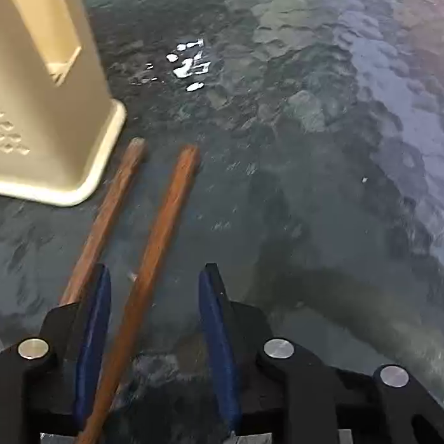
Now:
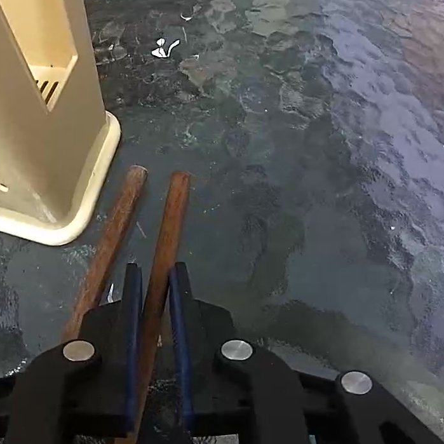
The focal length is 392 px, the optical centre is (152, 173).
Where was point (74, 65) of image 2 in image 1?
[79, 55]
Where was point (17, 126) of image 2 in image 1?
[33, 96]
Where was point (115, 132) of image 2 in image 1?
[121, 114]
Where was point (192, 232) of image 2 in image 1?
[184, 192]
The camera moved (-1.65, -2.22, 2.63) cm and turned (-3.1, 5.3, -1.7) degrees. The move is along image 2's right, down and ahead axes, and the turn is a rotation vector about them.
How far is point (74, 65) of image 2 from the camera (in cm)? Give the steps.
In image 1: (79, 55)
Lens distortion: too large to triangulate
Depth by eye ≈ 11.4 cm
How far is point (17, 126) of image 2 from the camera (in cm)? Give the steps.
In image 1: (33, 96)
Lens distortion: too large to triangulate
Depth by eye ≈ 9.3 cm
